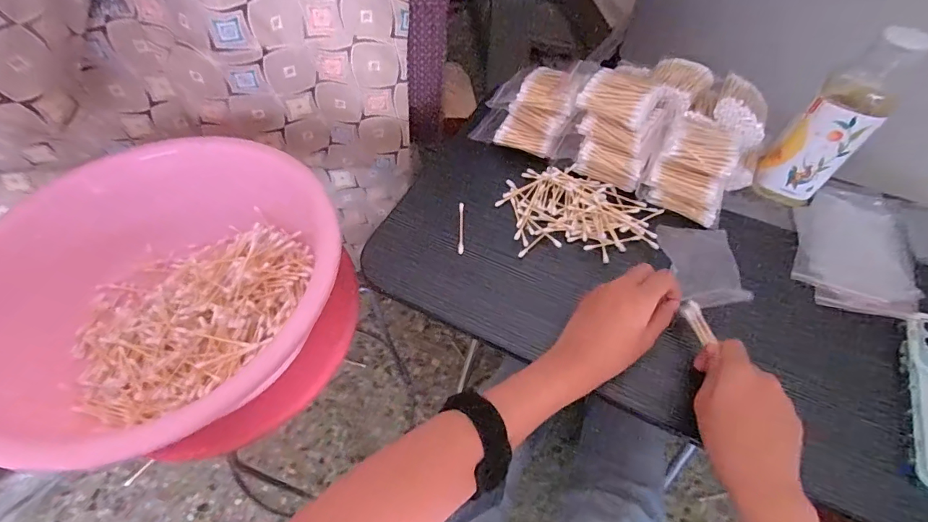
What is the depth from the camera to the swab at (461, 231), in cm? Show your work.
Edges: (461, 202), (460, 255)
Real size across the view ≈ 5.8 cm
Size in pixels = √((461 - 460)² + (255 - 202)²) = 53 px
Focal length ≈ 430 px
Depth = focal length · real size / size in pixels = 430 · 5.8 / 53 = 47.1 cm
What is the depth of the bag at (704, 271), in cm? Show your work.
Edges: (657, 226), (752, 298)
Real size across the view ≈ 11.8 cm
Size in pixels = √((752 - 657)² + (298 - 226)²) = 119 px
Depth = focal length · real size / size in pixels = 430 · 11.8 / 119 = 42.6 cm
